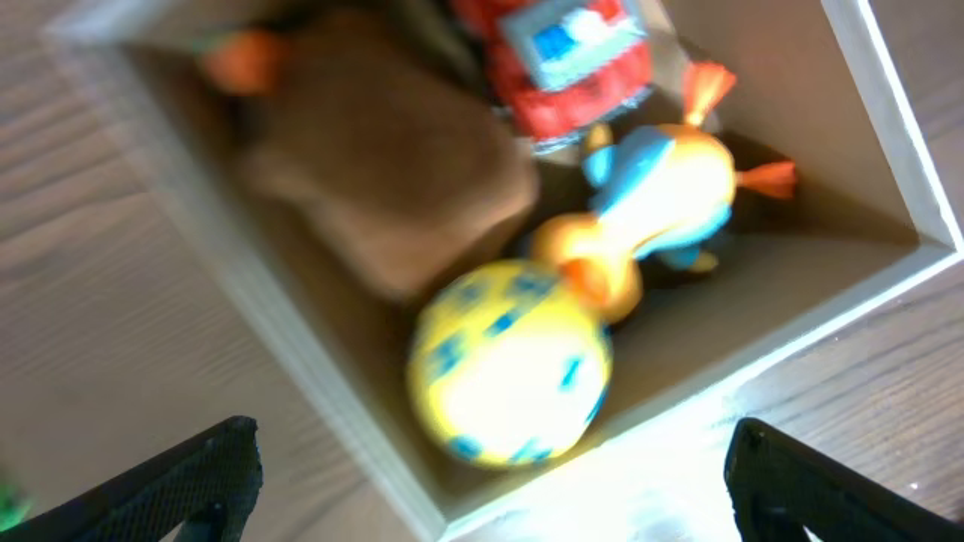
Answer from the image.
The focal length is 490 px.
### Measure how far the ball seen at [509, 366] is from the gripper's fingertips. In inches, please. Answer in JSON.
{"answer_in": 2.2}

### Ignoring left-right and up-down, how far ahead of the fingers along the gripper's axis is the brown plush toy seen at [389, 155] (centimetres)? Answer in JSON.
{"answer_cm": 9.0}

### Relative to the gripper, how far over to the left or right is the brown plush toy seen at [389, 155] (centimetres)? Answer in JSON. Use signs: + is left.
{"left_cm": 3.1}

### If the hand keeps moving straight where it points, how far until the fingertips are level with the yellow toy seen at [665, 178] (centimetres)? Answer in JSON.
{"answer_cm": 11.5}

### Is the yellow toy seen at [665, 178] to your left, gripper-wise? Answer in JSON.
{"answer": false}

